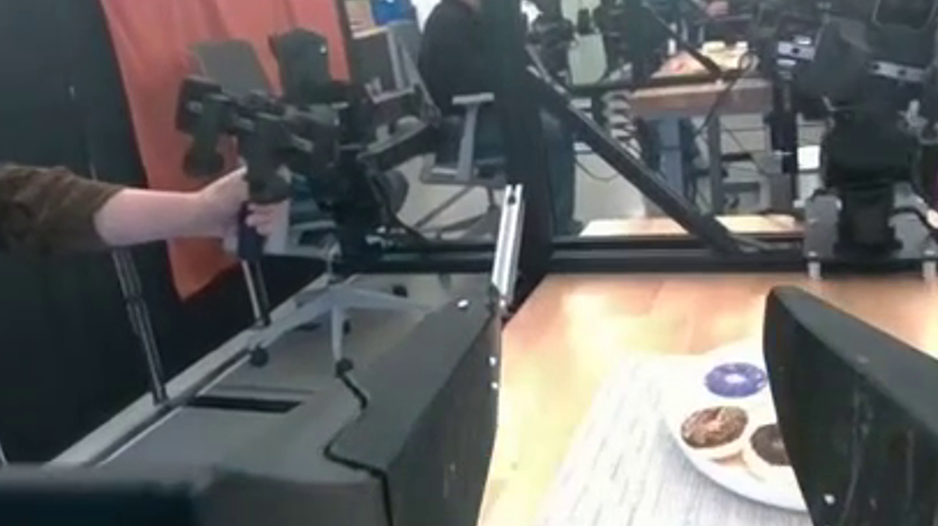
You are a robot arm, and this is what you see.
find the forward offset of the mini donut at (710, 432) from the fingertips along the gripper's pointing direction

roughly 32.4cm

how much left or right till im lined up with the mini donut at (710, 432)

right by 9.4cm

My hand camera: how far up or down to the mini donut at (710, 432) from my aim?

down by 25.6cm

